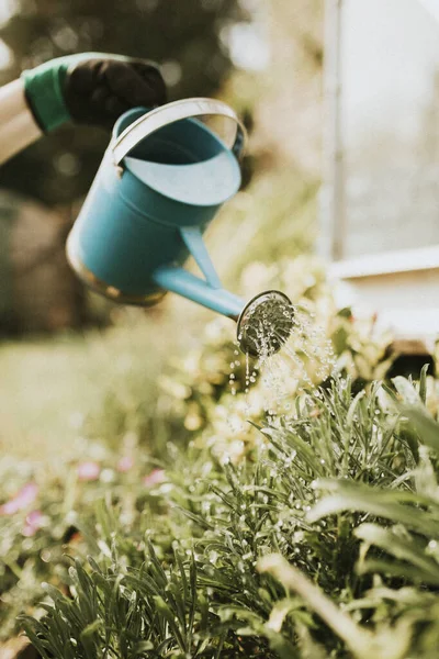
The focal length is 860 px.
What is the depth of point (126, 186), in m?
0.980
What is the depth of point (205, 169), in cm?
101.3
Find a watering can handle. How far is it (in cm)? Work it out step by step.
Pixel: (171, 118)
Endpoints: (111, 144), (236, 114)
Span in the image = sqrt((236 - 111)**2 + (144 - 114)**2) = 129 px
Actual span ~ 13.8 cm
Depth = focal length * actual span / span in the image = 860 * 13.8 / 129 = 92.0 cm
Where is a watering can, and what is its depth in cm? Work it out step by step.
Pixel: (168, 218)
Endpoints: (133, 110), (245, 352)
Span in the image = sqrt((245 - 133)**2 + (352 - 110)**2) = 267 px
Actual span ~ 31.0 cm
Depth = focal length * actual span / span in the image = 860 * 31.0 / 267 = 99.9 cm
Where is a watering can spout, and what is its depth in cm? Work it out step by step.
Pixel: (248, 316)
Endpoints: (156, 270), (289, 335)
Span in the image = sqrt((289 - 156)**2 + (335 - 270)**2) = 148 px
Actual span ~ 15.4 cm
Depth = focal length * actual span / span in the image = 860 * 15.4 / 148 = 89.5 cm
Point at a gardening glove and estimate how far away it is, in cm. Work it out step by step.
Pixel: (90, 89)
Endpoints: (25, 96), (164, 82)
Span in the image = sqrt((164 - 25)**2 + (96 - 82)**2) = 140 px
Actual span ~ 17.8 cm
Depth = focal length * actual span / span in the image = 860 * 17.8 / 140 = 109.3 cm
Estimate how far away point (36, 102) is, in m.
1.149
